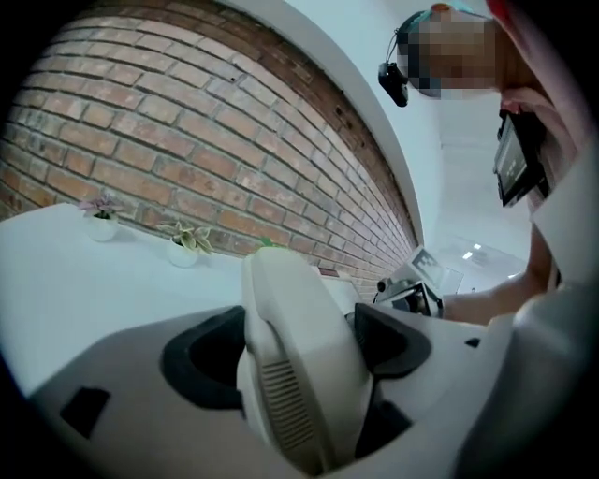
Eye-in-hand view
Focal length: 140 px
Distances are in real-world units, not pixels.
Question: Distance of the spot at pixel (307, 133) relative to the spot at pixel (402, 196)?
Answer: 0.886 m or so.

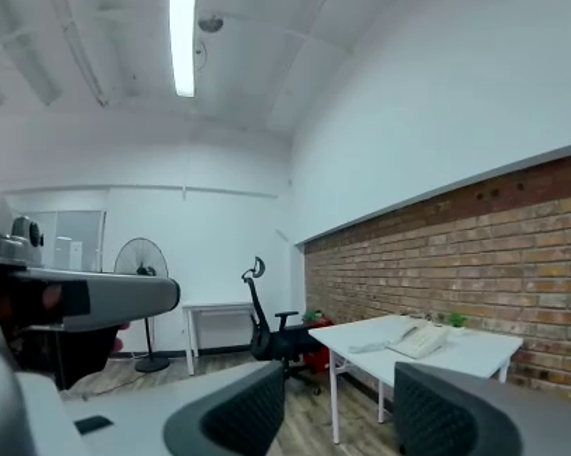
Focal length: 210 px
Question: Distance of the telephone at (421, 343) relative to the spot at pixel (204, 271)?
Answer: 2.502 m or so.

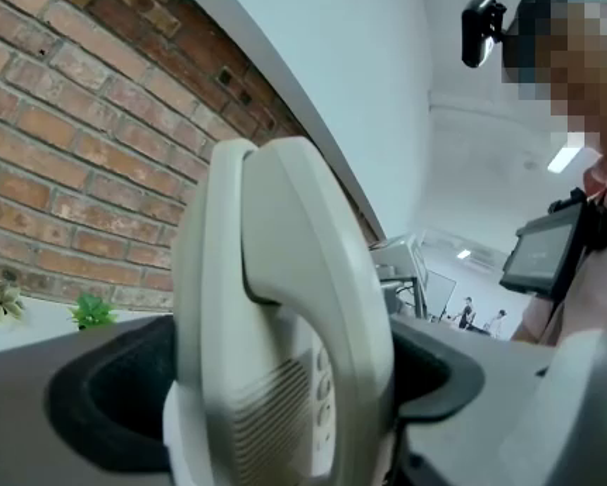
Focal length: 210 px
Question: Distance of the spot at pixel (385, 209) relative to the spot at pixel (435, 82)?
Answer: 1.371 m or so.

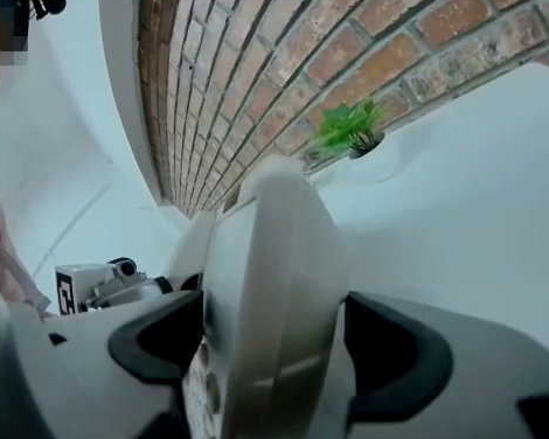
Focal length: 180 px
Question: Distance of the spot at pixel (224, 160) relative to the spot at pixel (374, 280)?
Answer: 0.605 m or so.

